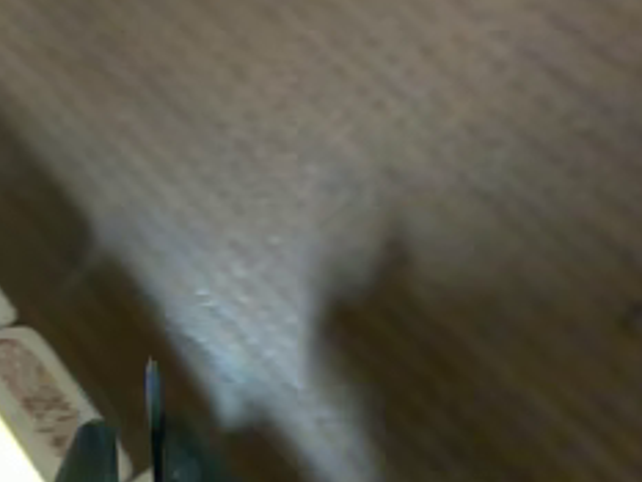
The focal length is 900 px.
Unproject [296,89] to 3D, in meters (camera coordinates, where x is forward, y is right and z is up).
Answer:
(0.137, -0.004, 0.023)

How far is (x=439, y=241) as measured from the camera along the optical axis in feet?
0.441

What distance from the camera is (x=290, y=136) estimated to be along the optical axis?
0.137m

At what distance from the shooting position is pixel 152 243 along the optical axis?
0.138m

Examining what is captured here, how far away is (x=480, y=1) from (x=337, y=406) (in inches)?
2.44

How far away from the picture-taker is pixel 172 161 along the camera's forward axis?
138mm

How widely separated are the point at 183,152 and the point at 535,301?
0.178 ft

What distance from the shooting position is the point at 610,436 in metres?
0.132

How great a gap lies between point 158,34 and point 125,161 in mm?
21

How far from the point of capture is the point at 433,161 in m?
0.135

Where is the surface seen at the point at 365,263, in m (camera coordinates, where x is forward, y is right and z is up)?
(0.135, 0.006, -0.003)

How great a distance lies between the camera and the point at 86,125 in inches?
5.48

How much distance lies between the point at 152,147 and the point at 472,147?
47 millimetres

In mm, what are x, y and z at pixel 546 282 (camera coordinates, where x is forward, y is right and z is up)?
(133, 30, -5)

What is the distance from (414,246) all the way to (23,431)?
0.198ft

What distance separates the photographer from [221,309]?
5.37 inches

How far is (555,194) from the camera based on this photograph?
0.133 metres

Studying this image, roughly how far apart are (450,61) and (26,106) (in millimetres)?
66
